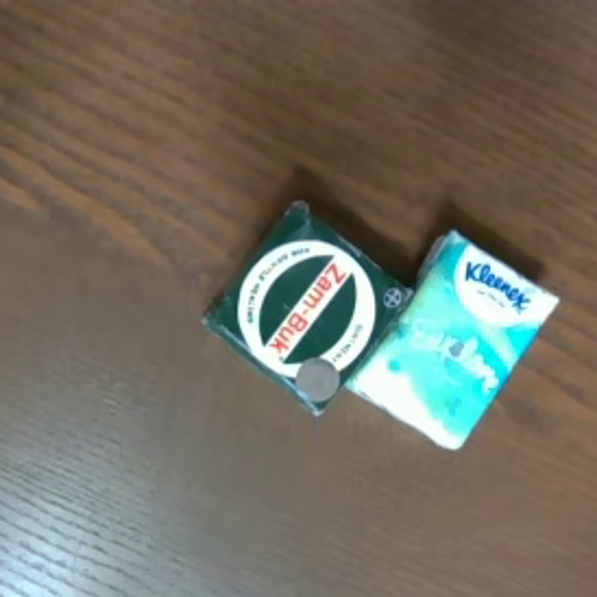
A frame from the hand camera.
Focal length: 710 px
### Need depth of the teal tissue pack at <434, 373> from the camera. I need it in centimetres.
28.0 centimetres.

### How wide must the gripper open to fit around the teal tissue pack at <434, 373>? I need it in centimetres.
4.7 centimetres.

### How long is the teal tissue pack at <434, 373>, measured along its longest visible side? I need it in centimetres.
7.2 centimetres.

